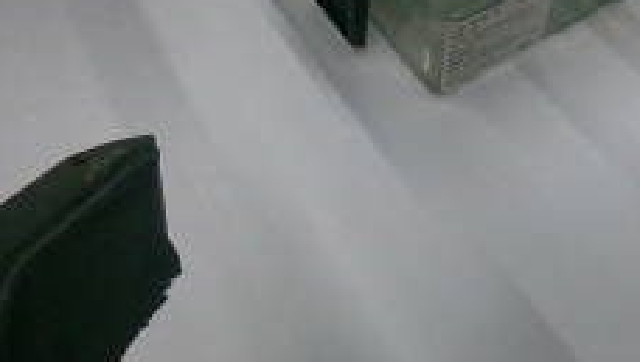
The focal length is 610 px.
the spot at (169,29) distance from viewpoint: 0.187 m
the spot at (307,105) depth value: 0.167 m
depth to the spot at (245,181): 0.159 m
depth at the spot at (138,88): 0.177 m
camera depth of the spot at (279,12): 0.186 m
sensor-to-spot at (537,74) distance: 0.164 m
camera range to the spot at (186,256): 0.150 m
